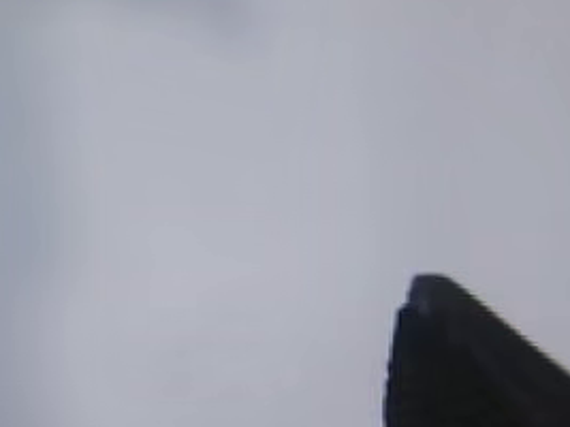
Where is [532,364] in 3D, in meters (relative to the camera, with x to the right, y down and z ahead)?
(0.022, 0.013, 0.102)

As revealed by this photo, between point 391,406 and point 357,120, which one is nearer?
point 391,406

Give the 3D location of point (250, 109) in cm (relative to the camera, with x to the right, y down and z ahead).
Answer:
(-1.1, -3.3, 33.4)

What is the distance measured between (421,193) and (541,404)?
0.830 feet

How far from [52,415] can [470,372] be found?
26.2cm

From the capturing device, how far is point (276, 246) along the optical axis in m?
0.342

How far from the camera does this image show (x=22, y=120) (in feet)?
1.065

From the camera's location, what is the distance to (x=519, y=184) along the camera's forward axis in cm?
34.9

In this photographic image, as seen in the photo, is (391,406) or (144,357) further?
(144,357)

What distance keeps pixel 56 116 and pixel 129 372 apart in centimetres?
8.6

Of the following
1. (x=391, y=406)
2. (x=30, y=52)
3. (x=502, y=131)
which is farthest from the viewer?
(x=502, y=131)

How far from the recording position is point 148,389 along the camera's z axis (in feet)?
1.129

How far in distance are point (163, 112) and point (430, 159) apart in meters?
0.086

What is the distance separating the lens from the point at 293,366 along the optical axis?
349 mm

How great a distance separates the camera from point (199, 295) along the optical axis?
34.1 centimetres

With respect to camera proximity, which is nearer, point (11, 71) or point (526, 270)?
point (11, 71)

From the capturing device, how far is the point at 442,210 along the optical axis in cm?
34.8

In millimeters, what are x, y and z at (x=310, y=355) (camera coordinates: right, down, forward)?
(8, 45, 349)

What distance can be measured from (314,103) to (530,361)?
9.41 inches

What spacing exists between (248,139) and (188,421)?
0.305 feet

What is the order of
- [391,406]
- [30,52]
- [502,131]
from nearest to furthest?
1. [391,406]
2. [30,52]
3. [502,131]

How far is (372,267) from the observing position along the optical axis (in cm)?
34.8

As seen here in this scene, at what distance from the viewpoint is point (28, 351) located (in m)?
0.337
